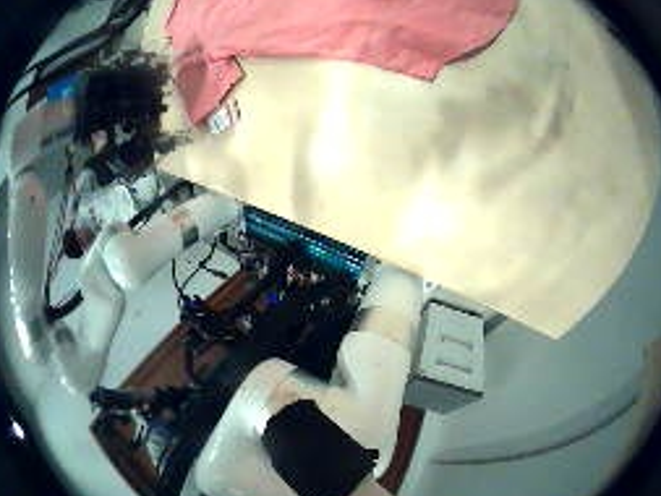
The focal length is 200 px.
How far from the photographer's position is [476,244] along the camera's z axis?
22.2 cm

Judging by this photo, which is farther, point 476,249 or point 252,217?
point 252,217

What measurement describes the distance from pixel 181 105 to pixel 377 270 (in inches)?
21.82

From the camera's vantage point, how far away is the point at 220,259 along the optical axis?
1892 mm

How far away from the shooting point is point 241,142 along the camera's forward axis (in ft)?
1.001

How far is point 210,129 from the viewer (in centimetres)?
31.8

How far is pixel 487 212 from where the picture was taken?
0.648ft

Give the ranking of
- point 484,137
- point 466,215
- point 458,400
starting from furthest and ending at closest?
1. point 458,400
2. point 466,215
3. point 484,137

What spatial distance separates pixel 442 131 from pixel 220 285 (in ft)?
5.988

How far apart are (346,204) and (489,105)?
8.72 inches

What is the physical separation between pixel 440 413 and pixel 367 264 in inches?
53.82

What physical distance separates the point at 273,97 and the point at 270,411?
38.5 cm

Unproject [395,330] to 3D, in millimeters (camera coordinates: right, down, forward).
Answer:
(81, 102, 226)

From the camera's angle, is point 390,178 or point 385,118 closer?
point 385,118

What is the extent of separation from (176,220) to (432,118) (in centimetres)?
46.9

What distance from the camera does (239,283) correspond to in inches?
66.94

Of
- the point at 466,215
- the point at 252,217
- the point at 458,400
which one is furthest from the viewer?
the point at 458,400

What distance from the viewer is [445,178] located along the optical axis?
20.4 cm

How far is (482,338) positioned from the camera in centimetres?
91.4

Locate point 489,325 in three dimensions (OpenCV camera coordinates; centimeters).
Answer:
(105.3, 50.5, 101.6)

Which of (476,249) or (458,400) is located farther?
(458,400)

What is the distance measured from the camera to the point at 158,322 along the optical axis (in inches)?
47.09

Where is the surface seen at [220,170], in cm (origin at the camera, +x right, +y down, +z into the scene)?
(-23.0, -16.3, 36.8)
